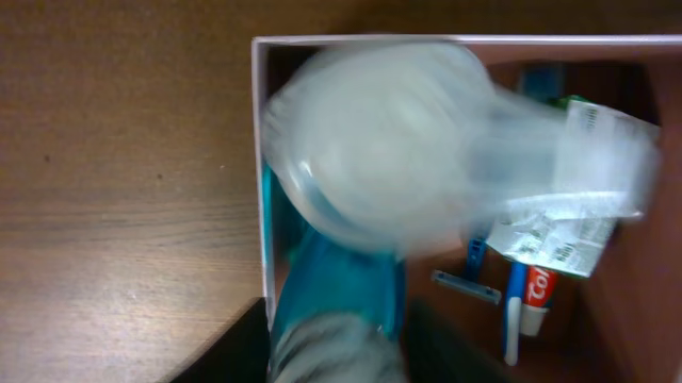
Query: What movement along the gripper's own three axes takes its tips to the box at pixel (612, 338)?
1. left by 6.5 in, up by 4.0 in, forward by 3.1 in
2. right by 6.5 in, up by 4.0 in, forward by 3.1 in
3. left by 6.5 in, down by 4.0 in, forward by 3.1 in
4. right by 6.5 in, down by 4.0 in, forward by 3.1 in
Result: 4
